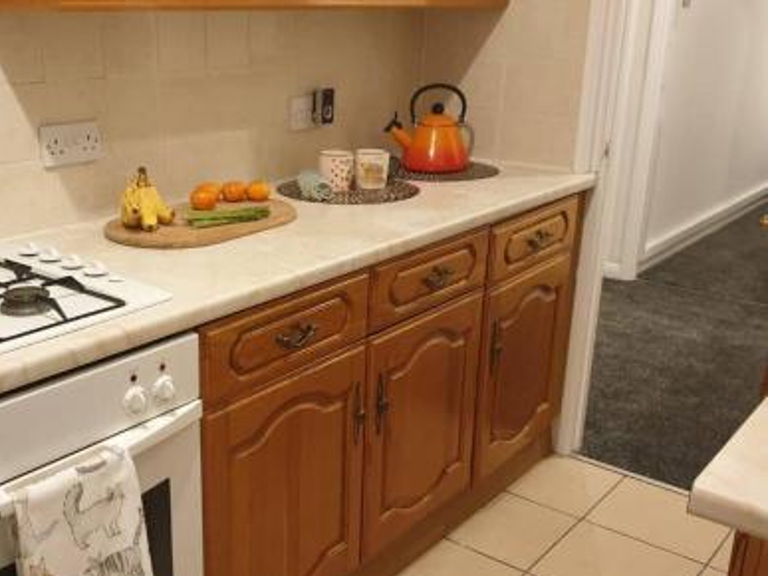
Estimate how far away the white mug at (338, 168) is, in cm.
227.3
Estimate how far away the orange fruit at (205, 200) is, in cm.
203.7
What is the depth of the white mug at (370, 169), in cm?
229.2
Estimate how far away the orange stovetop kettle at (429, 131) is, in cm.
248.8
